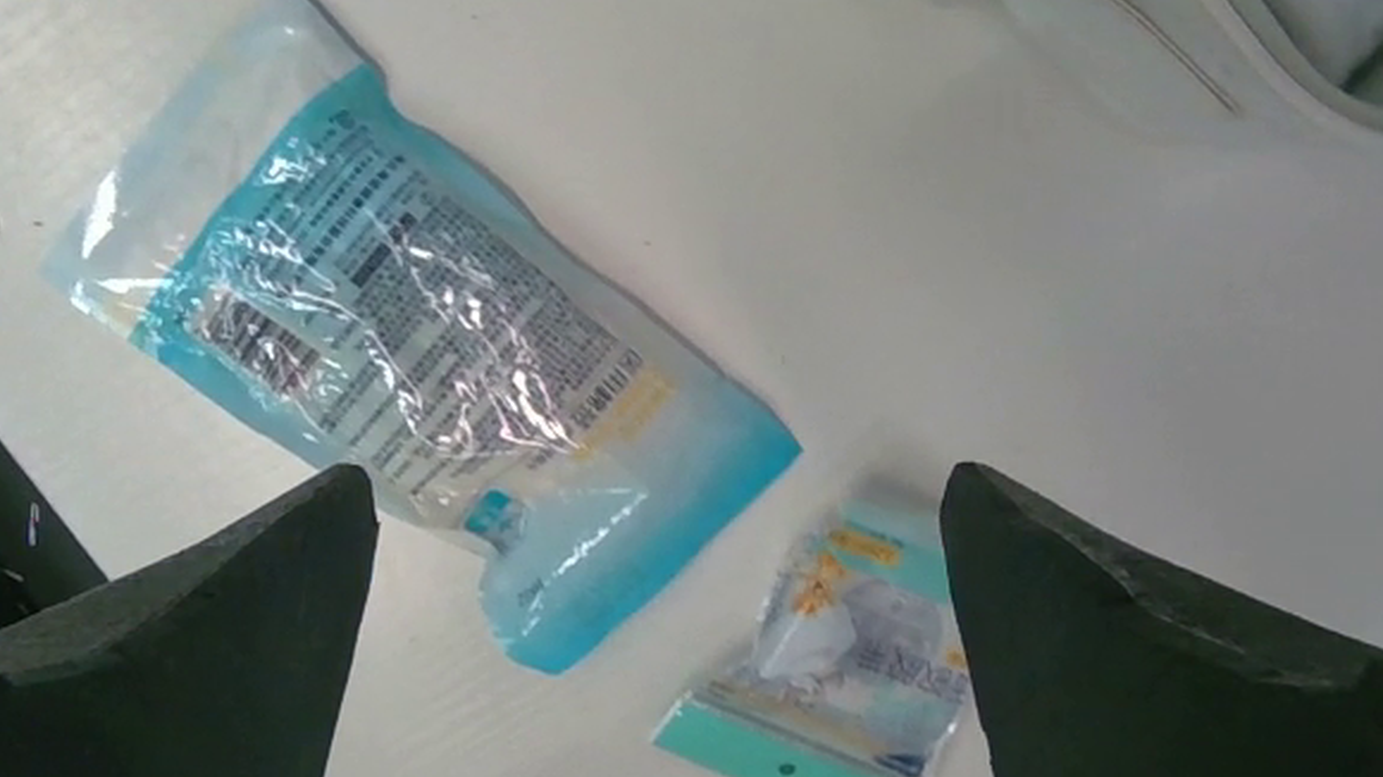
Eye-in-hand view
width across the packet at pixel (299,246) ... 8.3 cm
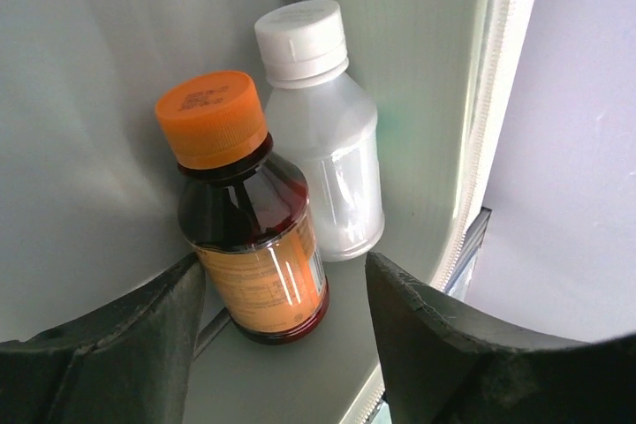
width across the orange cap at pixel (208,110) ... 2.7 cm
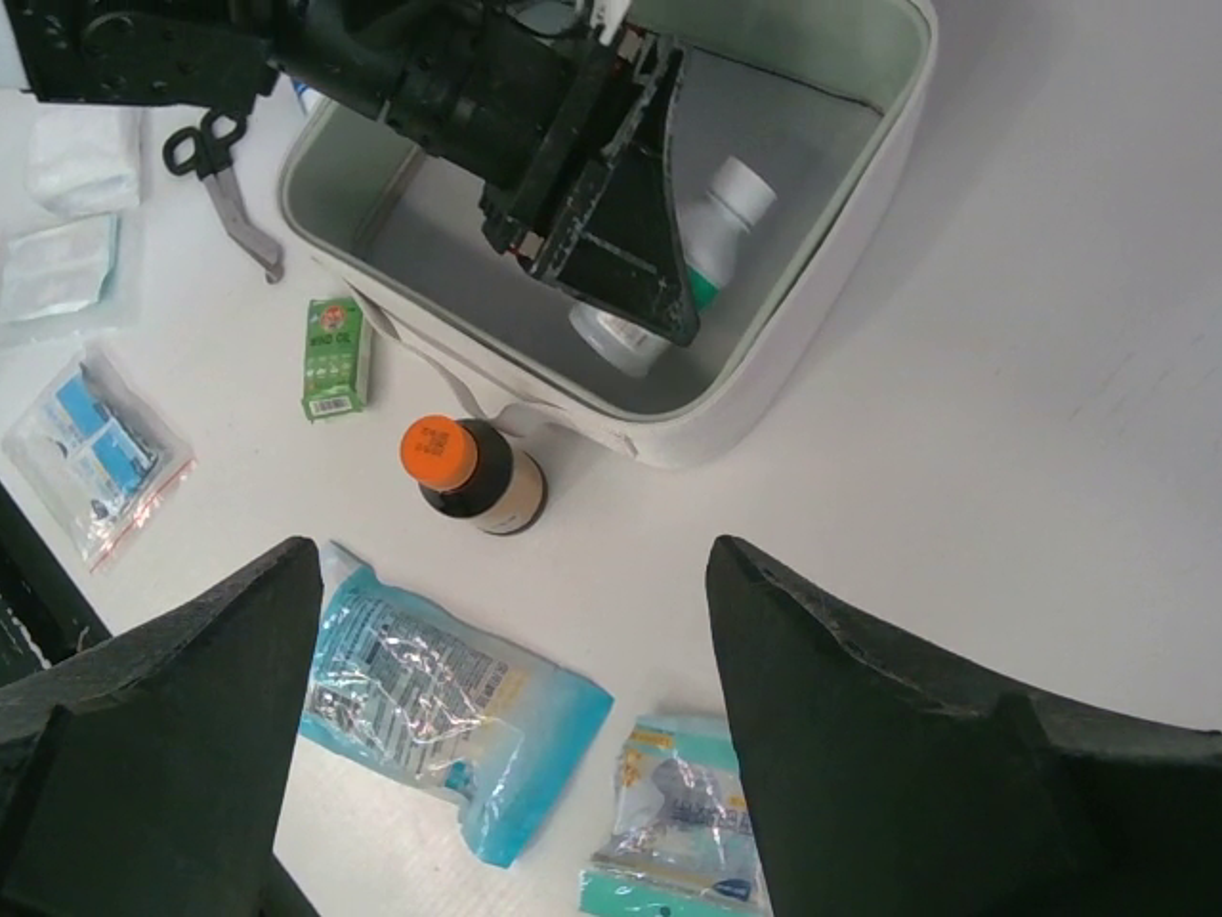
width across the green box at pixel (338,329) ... 3.6 cm
